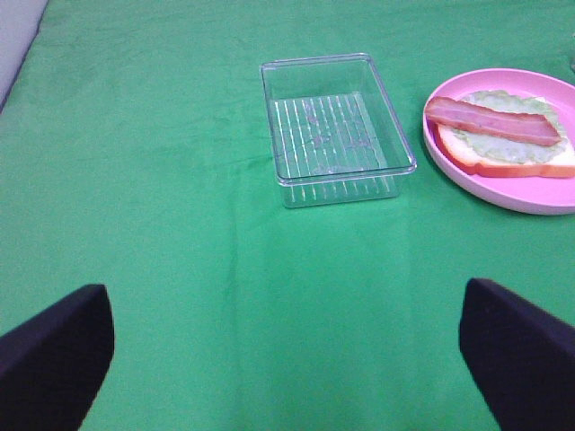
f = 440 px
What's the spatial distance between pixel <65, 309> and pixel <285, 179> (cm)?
They're about 31.5 cm apart.
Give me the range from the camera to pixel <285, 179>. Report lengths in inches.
It's roughly 16.1 in from the lens.
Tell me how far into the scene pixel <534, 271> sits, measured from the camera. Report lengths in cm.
It's roughly 40.0 cm from the lens.
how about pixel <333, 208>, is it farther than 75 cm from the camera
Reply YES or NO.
NO.
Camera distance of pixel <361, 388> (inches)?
Roughly 13.3 in.
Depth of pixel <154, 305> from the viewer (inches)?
15.1 in, roughly.
